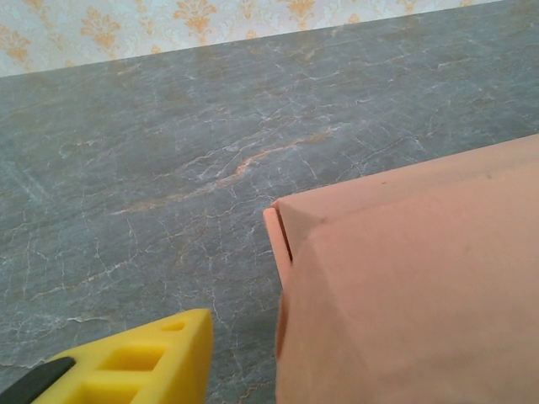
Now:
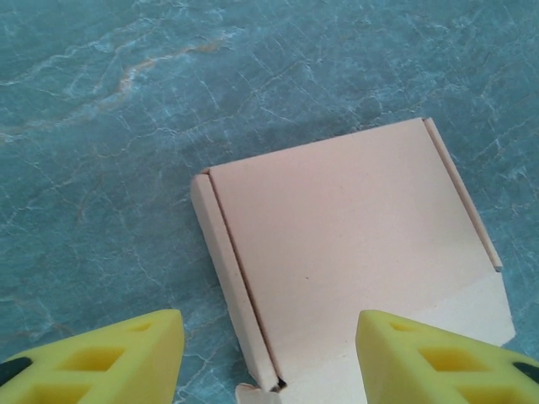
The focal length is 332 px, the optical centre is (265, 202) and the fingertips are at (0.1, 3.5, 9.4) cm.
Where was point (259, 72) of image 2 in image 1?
[361, 150]
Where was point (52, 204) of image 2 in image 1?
[162, 249]
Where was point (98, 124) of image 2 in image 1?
[213, 195]
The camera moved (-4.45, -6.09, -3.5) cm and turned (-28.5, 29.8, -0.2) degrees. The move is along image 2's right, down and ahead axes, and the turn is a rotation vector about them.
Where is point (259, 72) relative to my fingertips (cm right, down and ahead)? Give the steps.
In image 1: (361, 150)
Lens distortion: small
Corrected for the turn = (361, 150) rotated by (28.5, -29.8, 0.2) degrees = (182, -53)
Shift in y = -53 - 72 = -125 px
Pixels from centre = -53 - 202 = -255 px
Depth = (focal length * move down - pixels from centre * move ahead) / shift = (332 * (-6.09) - (-255) * (-3.5)) / (-125) = (-2021.88 - 892.5) / (-125) = -2914.38 / (-125) = 23.3 cm
Right of the camera = (x - centre x) * depth / focal length = (259 - 265) * 23.3 / 332 = -0.4 cm
Down from the camera = (y - centre y) * depth / focal length = (72 - 202) * 23.3 / 332 = -9.1 cm
From the fingertips = (right, down, depth) - fingertips = (-0.4, -9.1, 23.3) - (0.1, 3.5, 9.4) = (-0.5, -12.6, 13.9) cm
If I closed now, would that point be between the fingertips? no
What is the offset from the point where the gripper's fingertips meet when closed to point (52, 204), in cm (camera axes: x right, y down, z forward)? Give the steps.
In image 1: (162, 249)
Lens distortion: small
Corrected for the turn = (162, 249) rotated by (28.5, -29.8, 0.2) degrees = (-114, 56)
Shift in x = -114 - 52 = -166 px
Pixels from centre = -114 - 265 = -379 px
Depth = (focal length * move right - pixels from centre * move ahead) / shift = (332 * (-4.45) - (-379) * (-3.5)) / (-166) = (-1477.4 - 1326.5) / (-166) = -2803.9 / (-166) = 16.9 cm
Right of the camera = (x - centre x) * depth / focal length = (52 - 265) * 16.9 / 332 = -10.8 cm
Down from the camera = (y - centre y) * depth / focal length = (204 - 202) * 16.9 / 332 = 0.1 cm
From the fingertips = (right, down, depth) - fingertips = (-10.8, 0.1, 16.9) - (0.1, 3.5, 9.4) = (-10.9, -3.4, 7.5) cm
If I closed now, would that point be between the fingertips? no
